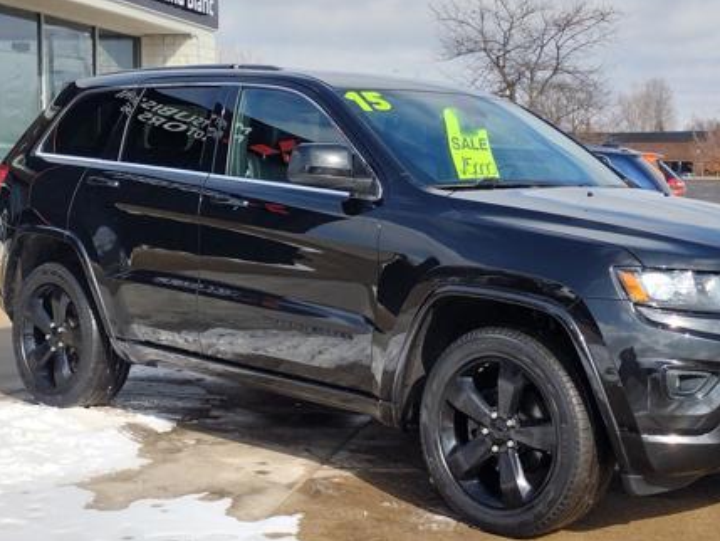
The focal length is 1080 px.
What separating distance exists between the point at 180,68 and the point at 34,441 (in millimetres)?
2087

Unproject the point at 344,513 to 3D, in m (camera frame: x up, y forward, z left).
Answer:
(-1.02, 4.55, 0.06)

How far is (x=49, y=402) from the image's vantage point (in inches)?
243

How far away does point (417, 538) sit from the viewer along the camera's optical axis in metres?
4.27

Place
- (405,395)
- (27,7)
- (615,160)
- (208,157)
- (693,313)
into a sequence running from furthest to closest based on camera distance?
1. (27,7)
2. (615,160)
3. (208,157)
4. (405,395)
5. (693,313)

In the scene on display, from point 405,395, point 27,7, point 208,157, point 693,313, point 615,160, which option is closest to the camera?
point 693,313

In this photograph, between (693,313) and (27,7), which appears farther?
(27,7)

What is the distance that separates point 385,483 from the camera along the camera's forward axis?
16.4 feet

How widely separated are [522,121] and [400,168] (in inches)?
53.4

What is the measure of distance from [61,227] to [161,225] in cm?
86

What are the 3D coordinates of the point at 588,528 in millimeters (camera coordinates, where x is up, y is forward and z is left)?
(-1067, 4419, -944)

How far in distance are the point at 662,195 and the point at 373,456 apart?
6.29 feet

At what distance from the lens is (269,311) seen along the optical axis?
4967 mm

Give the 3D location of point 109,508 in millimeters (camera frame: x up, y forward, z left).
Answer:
(-990, 4569, 1040)

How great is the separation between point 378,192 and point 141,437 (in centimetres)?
199

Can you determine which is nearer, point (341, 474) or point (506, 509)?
point (506, 509)

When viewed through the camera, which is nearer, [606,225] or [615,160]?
[606,225]

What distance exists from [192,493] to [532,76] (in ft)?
59.6

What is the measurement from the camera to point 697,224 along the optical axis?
421 cm

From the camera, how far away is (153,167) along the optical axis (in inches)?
222

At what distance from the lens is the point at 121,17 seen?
66.6 feet

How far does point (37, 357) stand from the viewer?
6.30 m

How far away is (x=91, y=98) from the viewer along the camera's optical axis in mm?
6242
